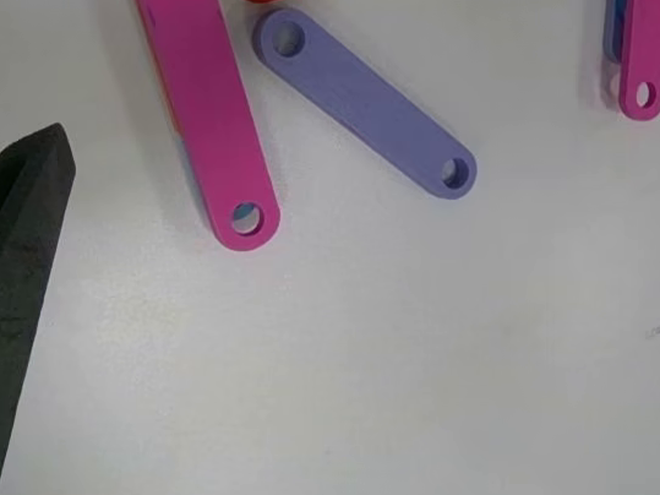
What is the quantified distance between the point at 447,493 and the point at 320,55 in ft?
0.530

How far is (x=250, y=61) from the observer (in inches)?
8.84

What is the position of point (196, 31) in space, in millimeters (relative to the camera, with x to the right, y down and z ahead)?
(-35, -57, 205)

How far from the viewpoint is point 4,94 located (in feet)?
0.652

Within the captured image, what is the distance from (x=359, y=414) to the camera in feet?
0.871

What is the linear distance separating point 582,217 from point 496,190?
4.0 cm

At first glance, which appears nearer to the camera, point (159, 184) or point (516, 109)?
point (159, 184)

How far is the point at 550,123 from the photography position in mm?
274

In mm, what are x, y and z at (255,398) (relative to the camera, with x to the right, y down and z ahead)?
(-23, 46, 248)

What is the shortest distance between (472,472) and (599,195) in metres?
0.111

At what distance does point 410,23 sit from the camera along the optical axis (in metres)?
0.243

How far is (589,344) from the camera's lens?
0.303 m

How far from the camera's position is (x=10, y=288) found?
0.315ft

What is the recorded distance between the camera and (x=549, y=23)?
0.870 feet

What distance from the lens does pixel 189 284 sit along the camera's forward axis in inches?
9.10

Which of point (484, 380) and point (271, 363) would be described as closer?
point (271, 363)

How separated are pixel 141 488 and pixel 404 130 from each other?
13.3cm

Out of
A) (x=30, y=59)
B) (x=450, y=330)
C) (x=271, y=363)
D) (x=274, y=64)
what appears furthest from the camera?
(x=450, y=330)

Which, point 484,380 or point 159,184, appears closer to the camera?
point 159,184

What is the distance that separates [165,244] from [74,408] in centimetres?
5.2

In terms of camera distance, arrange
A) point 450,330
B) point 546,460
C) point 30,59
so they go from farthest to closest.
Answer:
point 546,460
point 450,330
point 30,59

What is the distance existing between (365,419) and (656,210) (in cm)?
14.0

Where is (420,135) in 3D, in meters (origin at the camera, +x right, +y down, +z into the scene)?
(0.028, -0.035, 0.245)
